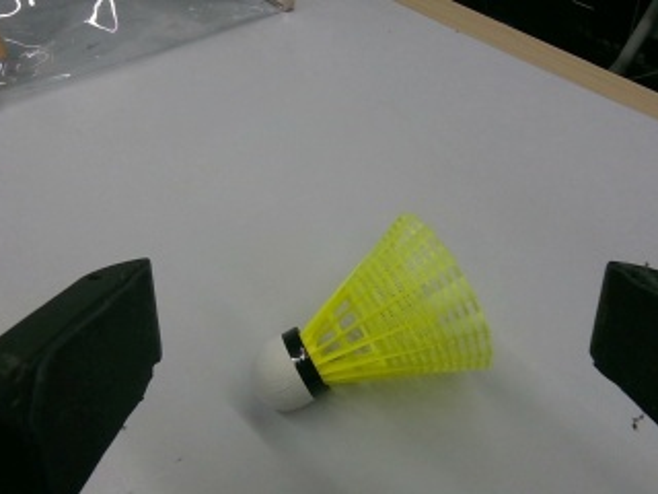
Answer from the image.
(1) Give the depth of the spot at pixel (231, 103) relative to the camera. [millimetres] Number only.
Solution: 289
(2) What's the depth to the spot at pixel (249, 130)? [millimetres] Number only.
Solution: 272
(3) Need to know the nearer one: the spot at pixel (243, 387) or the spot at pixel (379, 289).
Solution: spot at pixel (379, 289)
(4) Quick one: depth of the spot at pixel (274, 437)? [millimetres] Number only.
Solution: 162
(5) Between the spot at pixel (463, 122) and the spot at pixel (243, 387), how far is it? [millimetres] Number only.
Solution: 219
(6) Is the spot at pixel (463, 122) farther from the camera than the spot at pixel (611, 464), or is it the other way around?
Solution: spot at pixel (463, 122)
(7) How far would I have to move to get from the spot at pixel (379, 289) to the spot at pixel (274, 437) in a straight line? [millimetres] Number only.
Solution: 67
